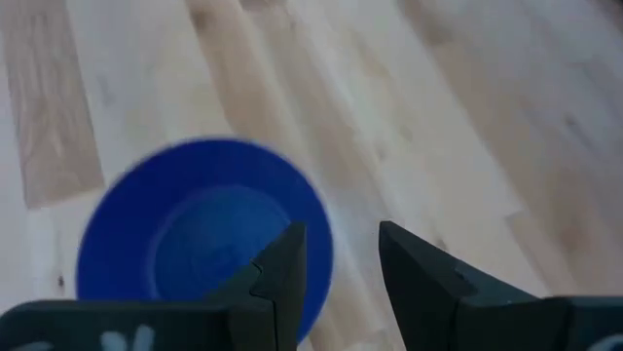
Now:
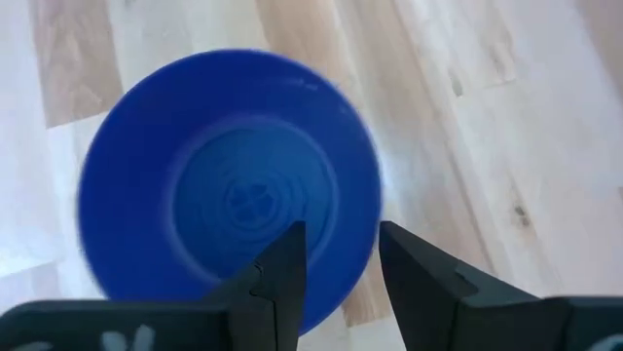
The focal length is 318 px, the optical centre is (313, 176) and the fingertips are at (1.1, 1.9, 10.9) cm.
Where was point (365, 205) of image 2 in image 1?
[320, 253]
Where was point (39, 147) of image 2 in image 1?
[21, 226]
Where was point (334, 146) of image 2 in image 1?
[292, 206]
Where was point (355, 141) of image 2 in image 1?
[309, 201]
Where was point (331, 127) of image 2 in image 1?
[289, 191]
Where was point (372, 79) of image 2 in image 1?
[317, 153]
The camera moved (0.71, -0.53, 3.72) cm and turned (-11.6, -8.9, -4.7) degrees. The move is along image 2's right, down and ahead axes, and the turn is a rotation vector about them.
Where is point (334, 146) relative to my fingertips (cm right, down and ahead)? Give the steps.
In image 1: (292, 206)
Lens distortion: small
Without the rotation = (292, 206) rotated by (11.6, 8.9, 4.7) degrees = (342, 142)
Parallax in x = 342 - 334 = 8 px, too small to triangulate
Depth ≈ 15.1 cm
Right of the camera = (x - centre x) × depth / focal length = (334 - 313) × 15.1 / 318 = 1.0 cm
Down from the camera = (y - centre y) × depth / focal length = (146 - 176) × 15.1 / 318 = -1.4 cm
From the fingertips = (right, down, depth) - fingertips = (1.0, -1.4, 15.1) - (1.1, 1.9, 10.9) = (-0.1, -3.3, 4.2) cm
Between the fingers? no
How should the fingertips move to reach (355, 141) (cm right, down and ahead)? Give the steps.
In image 1: (309, 201)
Lens distortion: small
Without the rotation = (309, 201) rotated by (11.6, 8.9, 4.7) degrees = (360, 138)
Parallax in x = 360 - 355 = 5 px, too small to triangulate
Depth ≈ 14.0 cm
Right of the camera = (x - centre x) × depth / focal length = (355 - 313) × 14.0 / 318 = 1.8 cm
Down from the camera = (y - centre y) × depth / focal length = (141 - 176) × 14.0 / 318 = -1.5 cm
From the fingertips = (right, down, depth) - fingertips = (1.8, -1.5, 14.0) - (1.1, 1.9, 10.9) = (0.7, -3.4, 3.1) cm
Between the fingers? no
